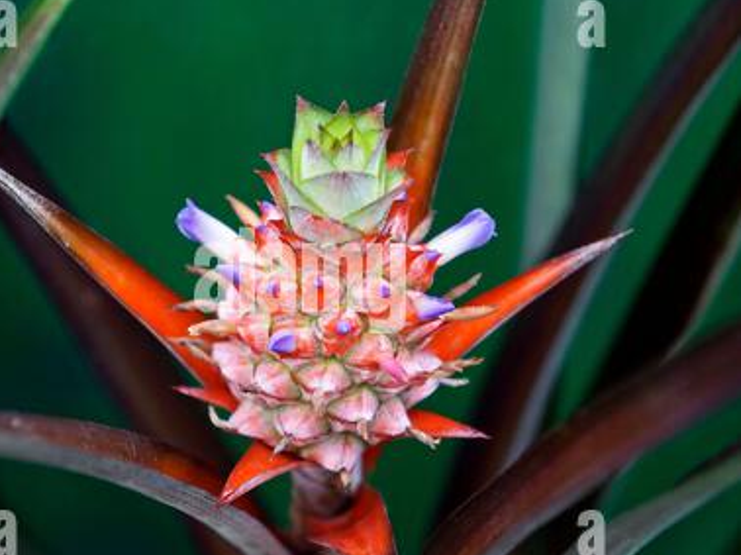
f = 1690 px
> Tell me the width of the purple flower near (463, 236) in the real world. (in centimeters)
0.6 centimeters
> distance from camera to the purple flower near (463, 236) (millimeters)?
372 millimeters
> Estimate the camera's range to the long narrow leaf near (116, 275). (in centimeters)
37.2 centimeters
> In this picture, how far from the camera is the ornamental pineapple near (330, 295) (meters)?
0.358 meters
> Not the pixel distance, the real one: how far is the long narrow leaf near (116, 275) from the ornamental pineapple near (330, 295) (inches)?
1.9 inches
